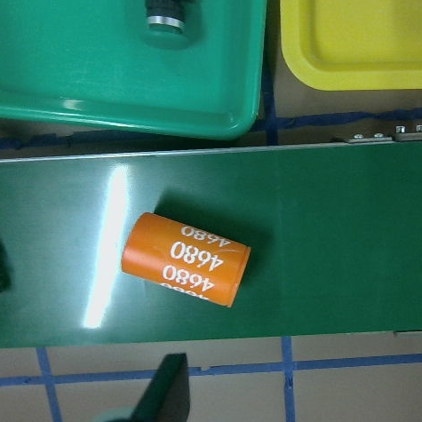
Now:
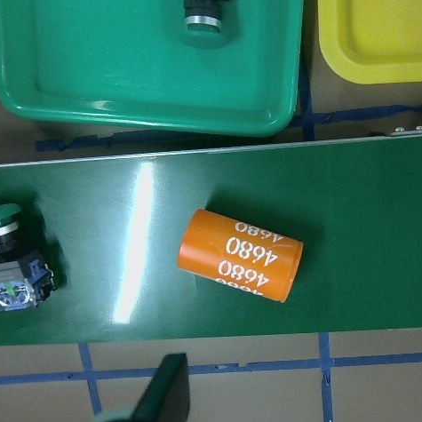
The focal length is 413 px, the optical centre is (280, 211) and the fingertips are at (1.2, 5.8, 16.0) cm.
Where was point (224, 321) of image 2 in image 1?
[174, 325]
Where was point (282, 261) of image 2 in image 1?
[228, 266]
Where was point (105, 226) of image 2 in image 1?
[52, 228]
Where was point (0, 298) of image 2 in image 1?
out of view
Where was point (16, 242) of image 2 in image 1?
out of view
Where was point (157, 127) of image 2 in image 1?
[117, 127]
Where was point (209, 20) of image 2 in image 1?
[171, 21]
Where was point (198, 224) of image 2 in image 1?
[143, 227]
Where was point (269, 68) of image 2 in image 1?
[233, 72]
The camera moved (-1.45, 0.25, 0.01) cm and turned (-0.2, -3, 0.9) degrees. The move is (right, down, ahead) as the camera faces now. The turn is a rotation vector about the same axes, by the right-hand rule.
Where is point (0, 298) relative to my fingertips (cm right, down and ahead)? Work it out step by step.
Match in image 1: out of view, so can't triangulate
Estimated depth ~ 30.6 cm
Right of the camera ~ -20.9 cm
Down from the camera ~ 6.5 cm
From the fingertips = (right, down, depth) - fingertips = (-20.9, 6.5, 30.6) - (1.2, 5.8, 16.0) = (-22.1, 0.7, 14.6) cm
Is that point where the fingertips would close? no
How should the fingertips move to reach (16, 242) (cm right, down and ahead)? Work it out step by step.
Match in image 1: out of view, so can't triangulate
Estimated depth ~ 30.9 cm
Right of the camera = (x - centre x) * depth / focal length = (16 - 280) * 30.9 / 413 = -19.8 cm
Down from the camera = (y - centre y) * depth / focal length = (242 - 211) * 30.9 / 413 = 2.3 cm
From the fingertips = (right, down, depth) - fingertips = (-19.8, 2.3, 30.9) - (1.2, 5.8, 16.0) = (-21.0, -3.5, 14.9) cm
Is that point where the fingertips would close? no
